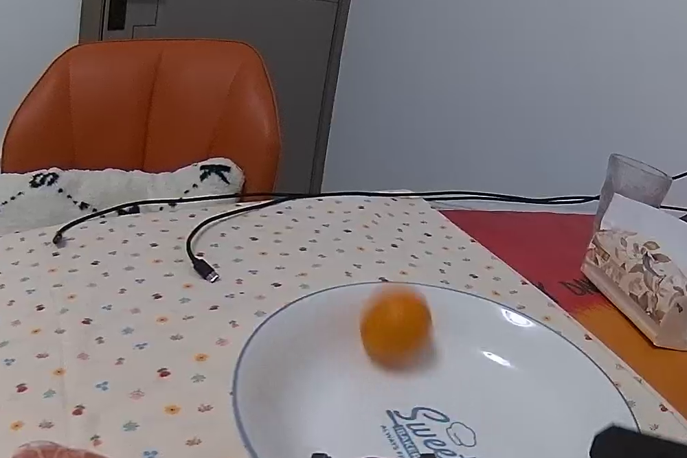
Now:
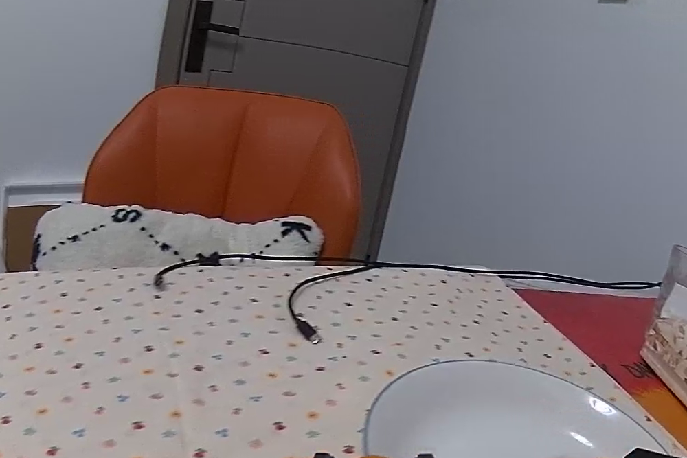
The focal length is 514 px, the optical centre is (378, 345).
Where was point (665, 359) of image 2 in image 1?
[607, 274]
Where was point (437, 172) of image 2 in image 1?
[373, 106]
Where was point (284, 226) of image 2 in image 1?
[203, 170]
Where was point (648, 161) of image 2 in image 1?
[587, 77]
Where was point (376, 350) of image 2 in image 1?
[278, 283]
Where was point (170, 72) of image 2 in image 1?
[92, 32]
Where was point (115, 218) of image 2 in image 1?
[32, 183]
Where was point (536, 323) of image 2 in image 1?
[462, 243]
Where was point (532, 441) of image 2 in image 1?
[446, 368]
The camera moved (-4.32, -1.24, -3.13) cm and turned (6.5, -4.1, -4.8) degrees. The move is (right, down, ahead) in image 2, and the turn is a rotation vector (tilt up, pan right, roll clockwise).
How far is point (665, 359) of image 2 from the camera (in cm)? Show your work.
Match in image 1: (607, 274)
Lens distortion: too large to triangulate
Depth by eye ≈ 48.3 cm
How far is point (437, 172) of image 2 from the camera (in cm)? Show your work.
Match in image 1: (373, 106)
Lens distortion: too large to triangulate
Depth by eye ≈ 156.6 cm
